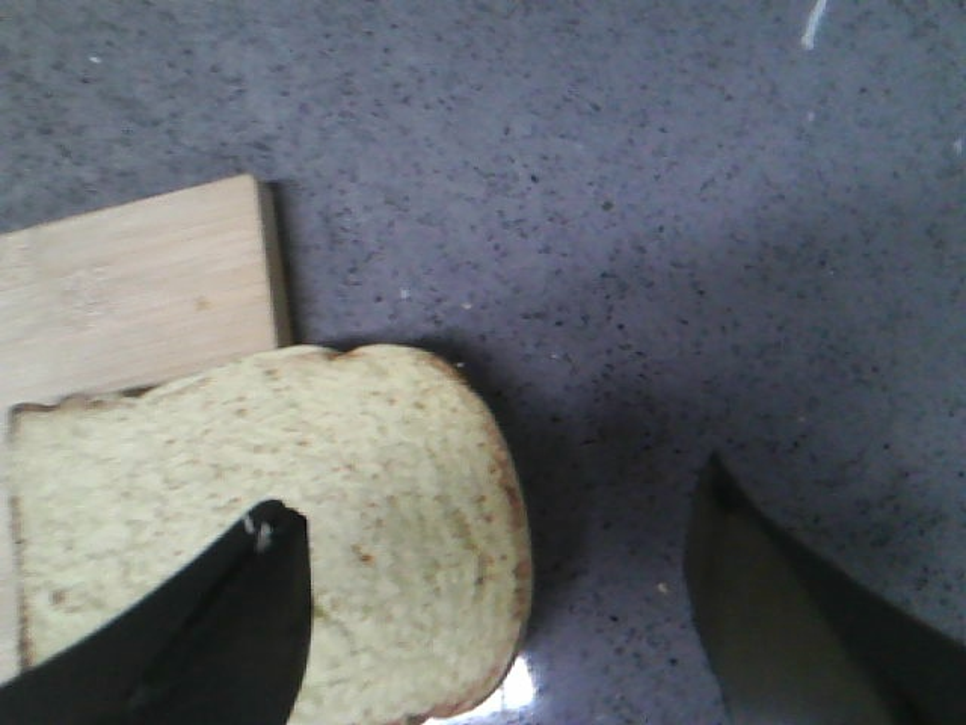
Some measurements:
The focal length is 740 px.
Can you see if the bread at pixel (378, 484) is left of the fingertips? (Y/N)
Y.

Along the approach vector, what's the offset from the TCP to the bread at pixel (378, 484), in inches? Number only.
3.4

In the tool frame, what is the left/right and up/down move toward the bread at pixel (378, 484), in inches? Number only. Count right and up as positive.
(-1.3, -1.6)

